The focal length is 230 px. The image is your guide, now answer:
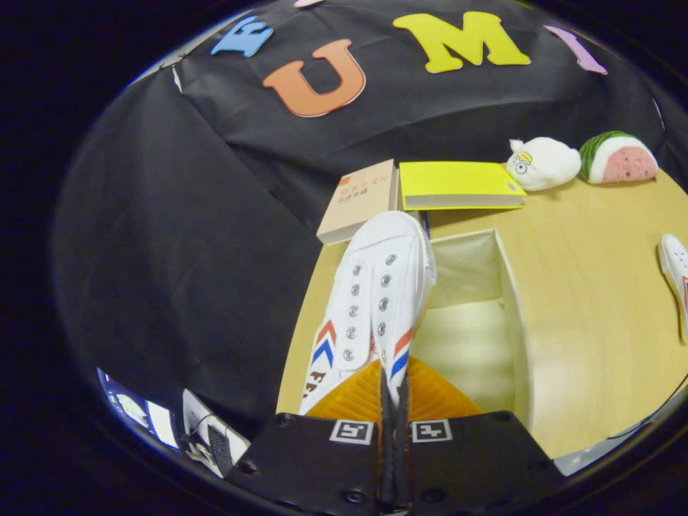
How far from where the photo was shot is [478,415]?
0.055 m

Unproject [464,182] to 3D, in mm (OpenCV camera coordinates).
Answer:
(241, -186, 411)

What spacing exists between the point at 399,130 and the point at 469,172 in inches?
12.16

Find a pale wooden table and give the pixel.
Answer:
(596, 301)

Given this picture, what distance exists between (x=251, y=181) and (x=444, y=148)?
0.739 m

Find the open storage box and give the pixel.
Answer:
(514, 315)

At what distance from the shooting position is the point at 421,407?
0.078 m

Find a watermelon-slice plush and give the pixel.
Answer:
[620,157]

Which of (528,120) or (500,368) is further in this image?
(528,120)

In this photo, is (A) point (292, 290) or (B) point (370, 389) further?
(A) point (292, 290)

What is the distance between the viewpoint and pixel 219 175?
2.466 ft

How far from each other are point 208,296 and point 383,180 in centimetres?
70.9

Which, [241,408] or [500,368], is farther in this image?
[241,408]

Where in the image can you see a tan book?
[357, 201]

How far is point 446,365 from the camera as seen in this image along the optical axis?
11.15 inches

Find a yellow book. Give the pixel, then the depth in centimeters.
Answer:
(457, 185), 40.5 centimeters

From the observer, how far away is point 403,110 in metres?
0.543

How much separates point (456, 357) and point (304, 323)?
35.0cm

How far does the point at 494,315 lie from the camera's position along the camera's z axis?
28.3cm

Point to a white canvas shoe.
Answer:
(375, 287)

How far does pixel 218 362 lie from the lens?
2.229ft

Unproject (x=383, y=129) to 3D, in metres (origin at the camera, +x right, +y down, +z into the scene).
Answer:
(0.097, -0.466, 0.614)

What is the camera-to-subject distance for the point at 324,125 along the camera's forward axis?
655 mm
